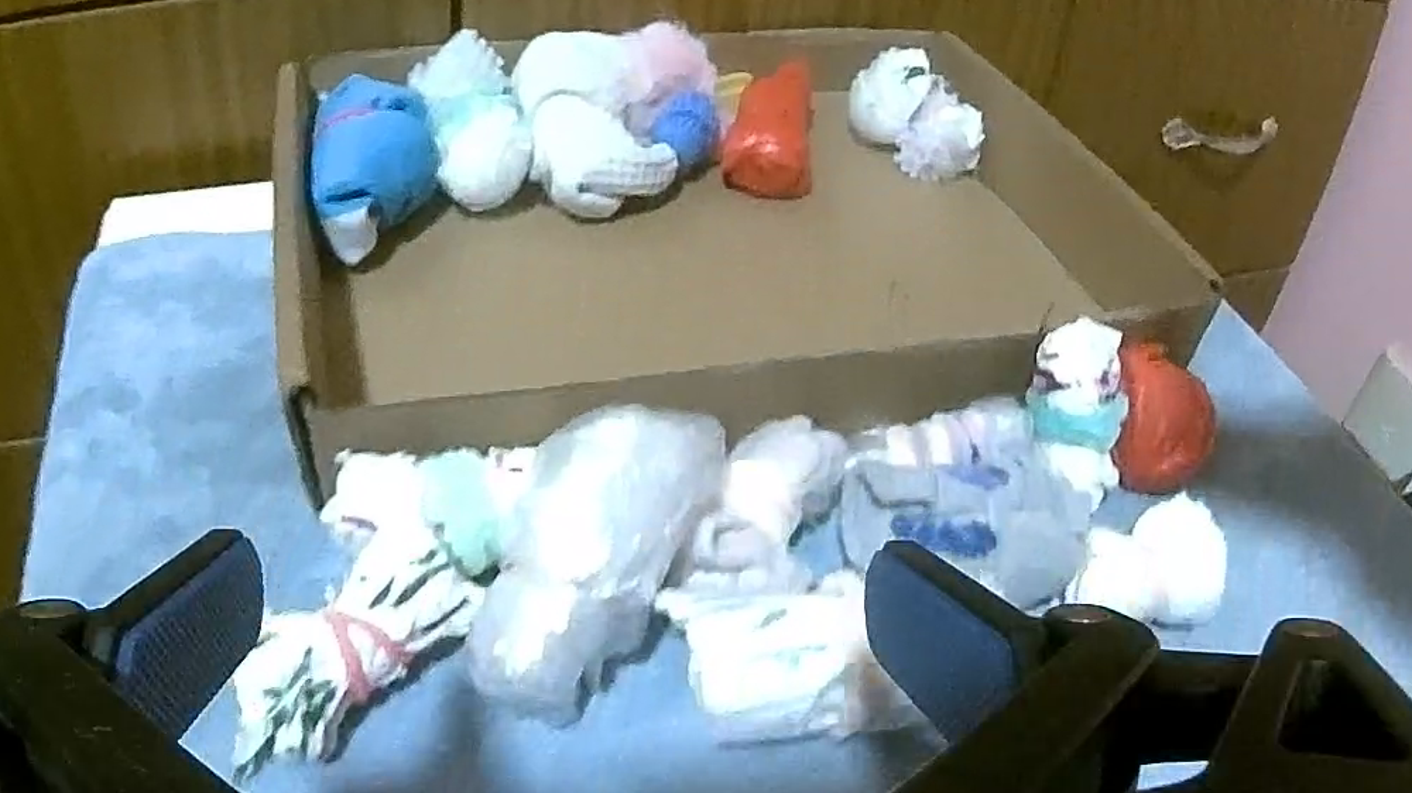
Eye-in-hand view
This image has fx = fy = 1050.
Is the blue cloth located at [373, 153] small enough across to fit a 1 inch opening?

No

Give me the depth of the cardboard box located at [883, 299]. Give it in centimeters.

Somewhere near 39.4 centimeters.

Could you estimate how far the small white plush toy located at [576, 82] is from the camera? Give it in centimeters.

42.8 centimeters or so.

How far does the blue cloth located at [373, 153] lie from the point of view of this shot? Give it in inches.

Estimated at 15.0 inches.

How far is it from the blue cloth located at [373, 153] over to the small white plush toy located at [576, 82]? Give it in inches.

The distance is about 3.8 inches.

